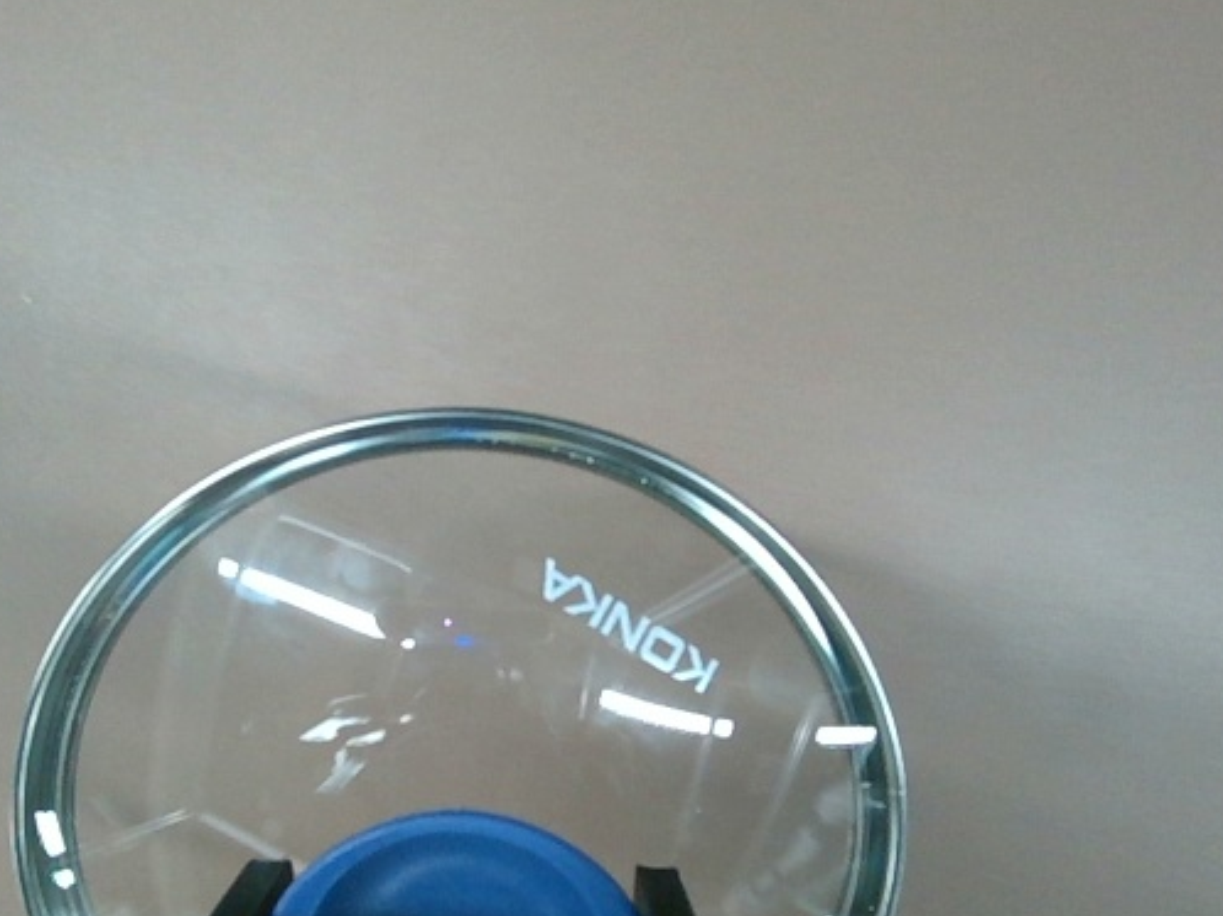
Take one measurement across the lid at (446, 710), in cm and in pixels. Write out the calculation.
Physical span ≈ 16.6 cm
Endpoints: (32, 693), (891, 729)
Span in pixels = √((891 - 32)² + (729 - 693)²) = 860 px
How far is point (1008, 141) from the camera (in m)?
0.321
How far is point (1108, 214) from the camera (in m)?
0.322
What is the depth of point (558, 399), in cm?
33.9
